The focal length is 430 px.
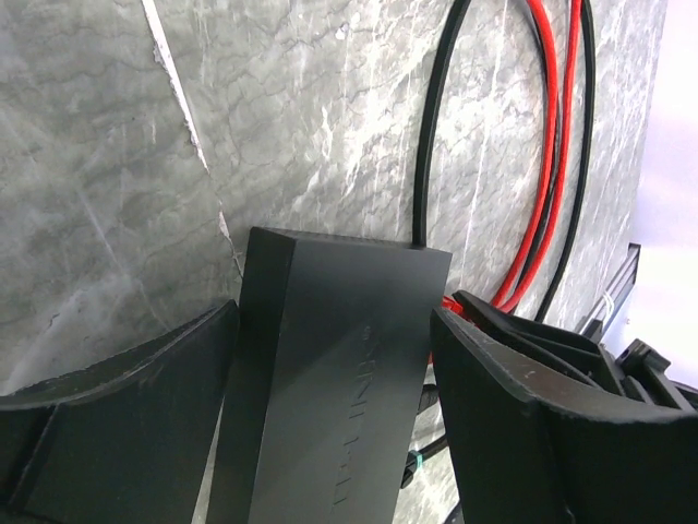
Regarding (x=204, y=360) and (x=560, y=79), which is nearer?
(x=204, y=360)

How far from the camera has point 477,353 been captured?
0.326 feet

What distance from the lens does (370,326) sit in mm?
171

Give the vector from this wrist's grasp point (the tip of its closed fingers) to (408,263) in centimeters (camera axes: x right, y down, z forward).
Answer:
(3.2, -1.8, 3.2)

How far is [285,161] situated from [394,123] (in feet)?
0.208

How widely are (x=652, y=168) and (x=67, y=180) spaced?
71.5cm

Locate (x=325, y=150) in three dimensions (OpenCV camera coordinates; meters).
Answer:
(-0.009, -0.045, 0.167)

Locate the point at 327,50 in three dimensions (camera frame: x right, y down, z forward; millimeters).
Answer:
(-7, -79, 157)

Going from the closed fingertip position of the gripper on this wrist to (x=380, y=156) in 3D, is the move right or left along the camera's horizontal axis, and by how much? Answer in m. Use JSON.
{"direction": "right", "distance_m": 0.020}

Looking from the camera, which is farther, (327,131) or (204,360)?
(327,131)

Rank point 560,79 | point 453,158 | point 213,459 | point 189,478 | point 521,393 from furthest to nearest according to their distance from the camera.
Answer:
point 560,79 > point 453,158 > point 213,459 > point 189,478 > point 521,393

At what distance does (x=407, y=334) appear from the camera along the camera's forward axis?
0.193m

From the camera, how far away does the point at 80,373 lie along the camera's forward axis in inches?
3.38

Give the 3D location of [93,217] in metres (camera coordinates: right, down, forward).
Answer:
(-0.069, -0.013, 0.115)

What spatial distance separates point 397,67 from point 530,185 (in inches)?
6.91

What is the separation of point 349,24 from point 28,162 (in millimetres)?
118

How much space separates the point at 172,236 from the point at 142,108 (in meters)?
0.037

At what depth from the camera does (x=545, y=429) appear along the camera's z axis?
0.063m

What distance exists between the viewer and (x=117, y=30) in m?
0.109

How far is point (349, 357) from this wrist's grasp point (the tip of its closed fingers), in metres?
0.025

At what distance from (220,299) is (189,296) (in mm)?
12

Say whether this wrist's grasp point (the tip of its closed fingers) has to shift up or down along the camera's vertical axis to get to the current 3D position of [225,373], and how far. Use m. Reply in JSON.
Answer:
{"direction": "down", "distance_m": 0.018}

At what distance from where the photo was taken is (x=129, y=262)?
0.124 meters

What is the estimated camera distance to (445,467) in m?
0.322

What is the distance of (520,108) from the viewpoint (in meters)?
0.277

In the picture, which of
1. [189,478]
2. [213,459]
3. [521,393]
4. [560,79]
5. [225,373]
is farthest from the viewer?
[560,79]

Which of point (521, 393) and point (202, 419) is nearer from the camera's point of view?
point (521, 393)
